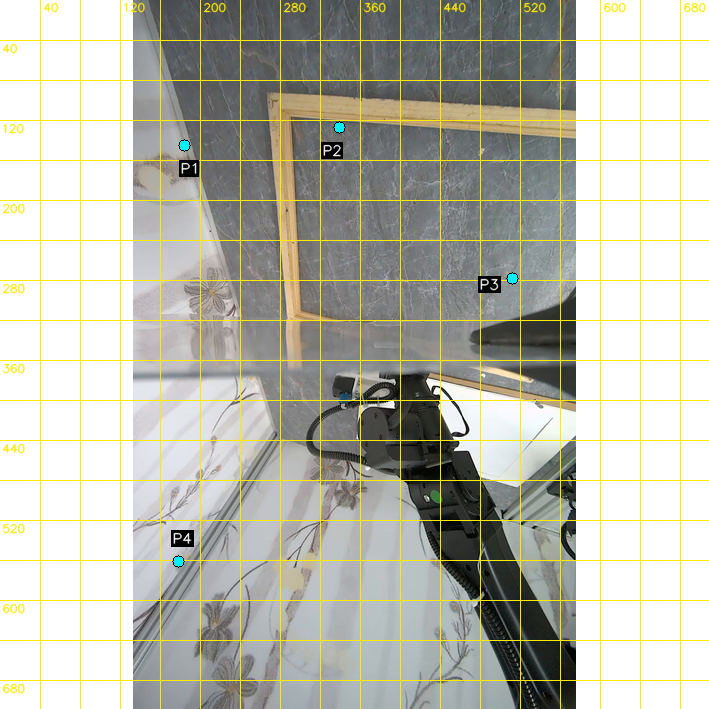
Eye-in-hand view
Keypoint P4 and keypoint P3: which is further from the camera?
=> My answer is keypoint P4.
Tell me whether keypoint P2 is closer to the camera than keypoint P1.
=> yes
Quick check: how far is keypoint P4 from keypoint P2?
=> It's about 37.6 inches.
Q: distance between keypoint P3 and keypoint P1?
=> I get 20.3 inches.
